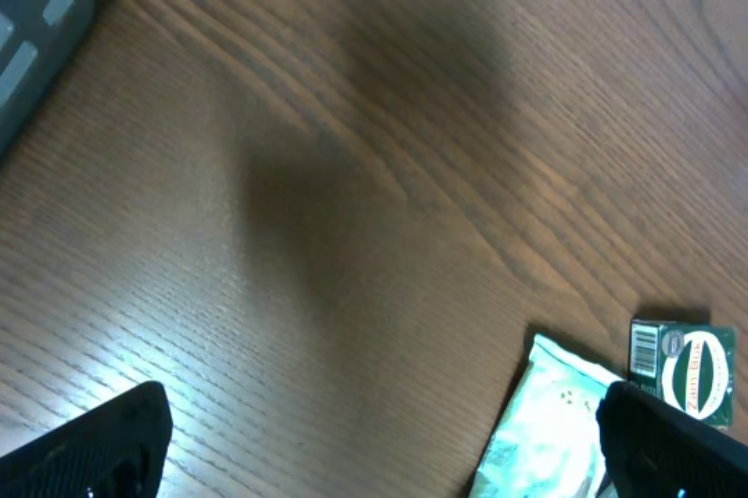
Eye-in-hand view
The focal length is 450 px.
Prompt: If the barcode slid sideways at a constant speed, which way, right or left, would get it out of the photo sooner?
Response: right

Prompt: In which direction, left or right, would the barcode travel across the frame if it were taken away from the middle?
Response: right

